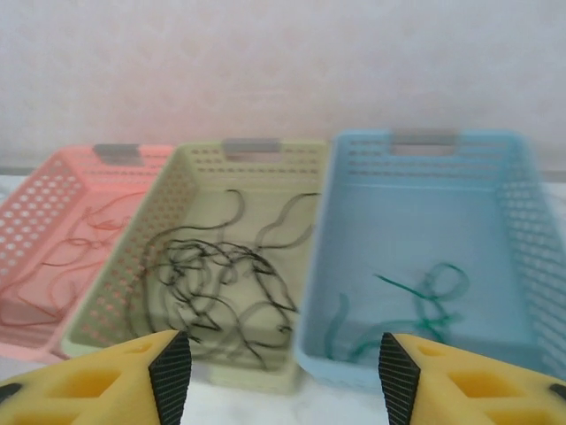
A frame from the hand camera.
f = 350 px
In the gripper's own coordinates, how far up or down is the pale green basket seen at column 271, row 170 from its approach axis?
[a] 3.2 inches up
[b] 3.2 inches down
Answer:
[b]
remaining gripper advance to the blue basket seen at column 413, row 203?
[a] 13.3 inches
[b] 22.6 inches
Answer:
[a]
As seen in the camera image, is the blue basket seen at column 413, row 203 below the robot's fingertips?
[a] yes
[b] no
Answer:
[b]
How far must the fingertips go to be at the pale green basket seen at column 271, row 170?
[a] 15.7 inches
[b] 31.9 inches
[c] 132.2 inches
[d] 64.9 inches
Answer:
[a]
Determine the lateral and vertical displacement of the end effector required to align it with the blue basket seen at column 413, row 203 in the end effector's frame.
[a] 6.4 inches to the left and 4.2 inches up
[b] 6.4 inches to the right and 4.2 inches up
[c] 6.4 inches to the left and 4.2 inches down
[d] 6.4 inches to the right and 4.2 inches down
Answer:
[d]
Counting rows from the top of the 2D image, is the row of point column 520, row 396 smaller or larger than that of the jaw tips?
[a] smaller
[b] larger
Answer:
[b]
